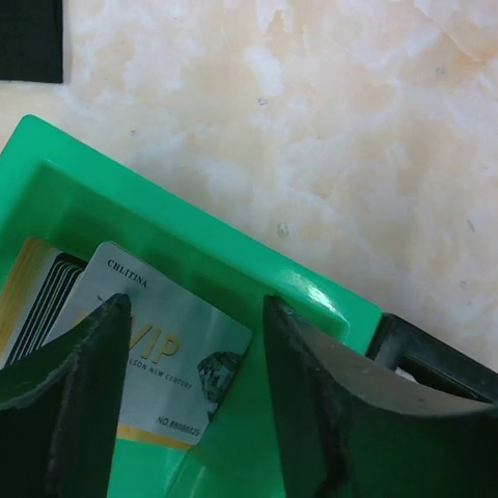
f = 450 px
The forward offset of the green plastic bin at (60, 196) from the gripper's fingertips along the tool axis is 0.018 meters.
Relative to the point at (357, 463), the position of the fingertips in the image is higher.
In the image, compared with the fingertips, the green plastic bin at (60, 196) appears higher.
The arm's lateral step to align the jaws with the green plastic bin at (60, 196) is 0.041 meters left.
